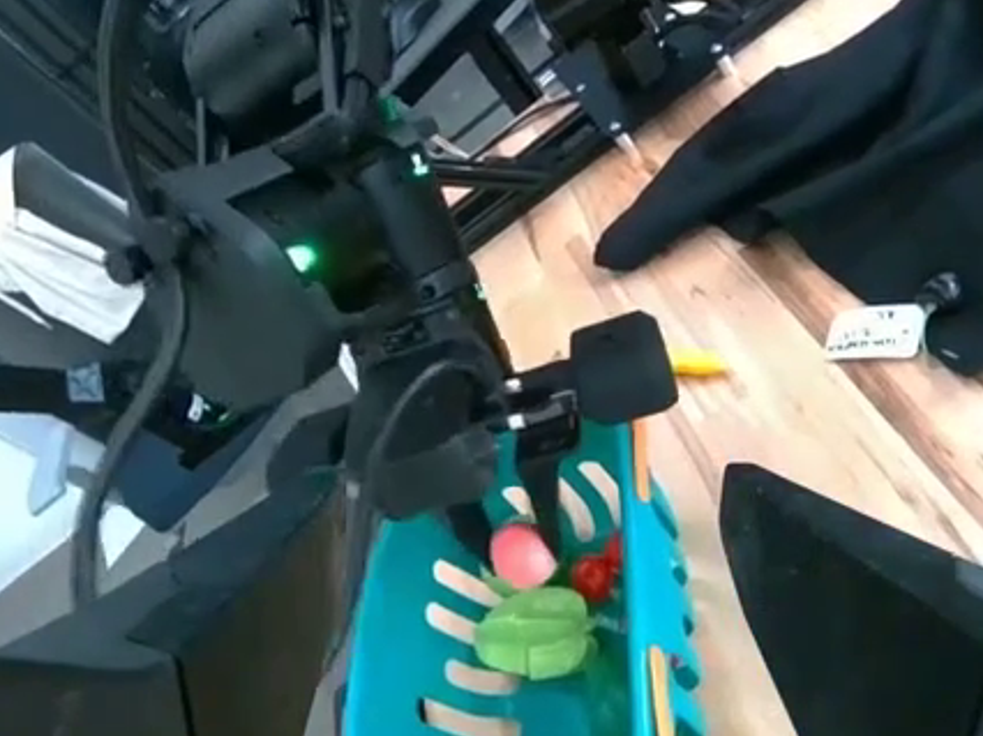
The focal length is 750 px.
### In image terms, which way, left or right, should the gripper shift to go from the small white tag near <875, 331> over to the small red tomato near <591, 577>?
Left.

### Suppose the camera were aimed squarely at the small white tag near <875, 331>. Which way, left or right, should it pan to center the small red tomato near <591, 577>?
Left.

